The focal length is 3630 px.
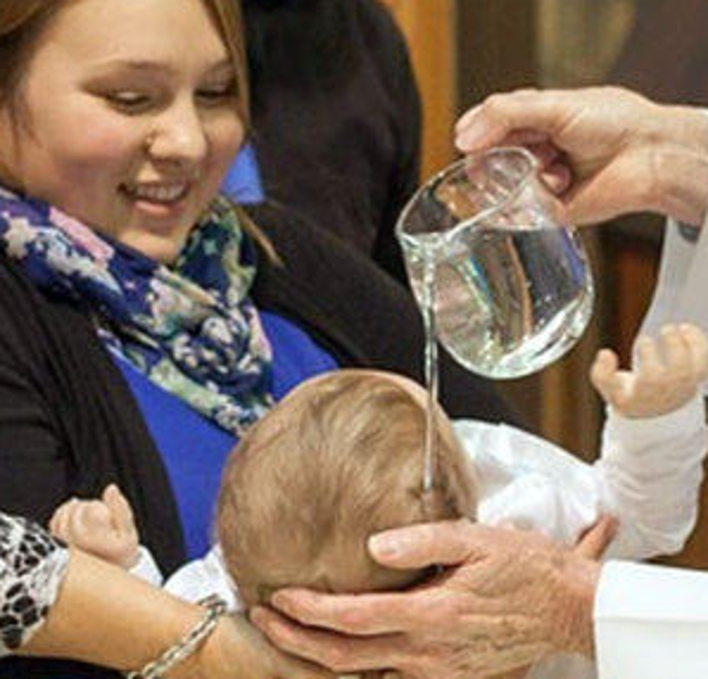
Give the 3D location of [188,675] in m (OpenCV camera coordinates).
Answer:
(-0.14, 0.28, 3.03)

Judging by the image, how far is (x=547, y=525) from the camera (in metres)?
3.30

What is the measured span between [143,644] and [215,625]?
0.07 meters

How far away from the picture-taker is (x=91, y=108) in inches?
130

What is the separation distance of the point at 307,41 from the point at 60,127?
1002 mm

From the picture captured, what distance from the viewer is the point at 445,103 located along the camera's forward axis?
5970 millimetres

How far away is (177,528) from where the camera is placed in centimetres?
323

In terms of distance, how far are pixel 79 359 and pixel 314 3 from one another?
1178 millimetres

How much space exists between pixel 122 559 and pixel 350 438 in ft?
0.72

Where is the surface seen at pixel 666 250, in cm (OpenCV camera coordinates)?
(33, -9, 379)

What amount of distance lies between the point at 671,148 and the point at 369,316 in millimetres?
357

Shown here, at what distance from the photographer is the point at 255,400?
133 inches

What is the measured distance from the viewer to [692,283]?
12.2 ft

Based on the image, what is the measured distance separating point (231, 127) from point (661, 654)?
2.70ft

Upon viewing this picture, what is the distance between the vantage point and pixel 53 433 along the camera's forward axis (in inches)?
125

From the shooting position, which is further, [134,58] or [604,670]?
[134,58]

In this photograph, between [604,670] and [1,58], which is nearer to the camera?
[604,670]

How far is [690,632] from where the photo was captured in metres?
2.79

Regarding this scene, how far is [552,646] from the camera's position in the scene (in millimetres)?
2980

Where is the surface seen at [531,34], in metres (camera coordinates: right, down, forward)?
(0.34, -0.59, 7.06)
